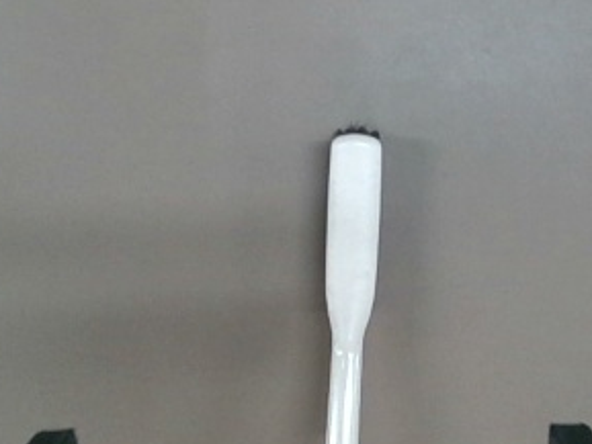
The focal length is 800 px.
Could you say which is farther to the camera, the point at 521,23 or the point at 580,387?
the point at 580,387

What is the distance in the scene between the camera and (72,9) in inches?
24.90

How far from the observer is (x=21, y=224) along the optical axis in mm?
663

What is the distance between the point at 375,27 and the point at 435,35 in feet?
0.155

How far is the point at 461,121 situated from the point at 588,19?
5.07 inches

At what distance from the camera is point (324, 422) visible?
2.178ft

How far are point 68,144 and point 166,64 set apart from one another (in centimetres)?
10.2

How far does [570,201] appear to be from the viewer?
24.35 inches

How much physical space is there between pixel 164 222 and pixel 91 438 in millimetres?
191

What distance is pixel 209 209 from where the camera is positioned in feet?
2.122

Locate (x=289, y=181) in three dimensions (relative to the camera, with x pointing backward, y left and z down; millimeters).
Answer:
(-637, 4, -33)

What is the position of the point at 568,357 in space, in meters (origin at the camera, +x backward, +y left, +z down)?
(-0.637, -0.221, 0.110)

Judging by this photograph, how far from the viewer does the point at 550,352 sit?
0.638m

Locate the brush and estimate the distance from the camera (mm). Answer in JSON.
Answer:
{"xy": [349, 312], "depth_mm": 601}

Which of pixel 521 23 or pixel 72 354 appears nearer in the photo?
pixel 521 23

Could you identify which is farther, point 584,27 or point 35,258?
point 35,258

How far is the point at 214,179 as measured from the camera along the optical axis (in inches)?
25.30

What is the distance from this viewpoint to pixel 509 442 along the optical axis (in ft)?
2.139
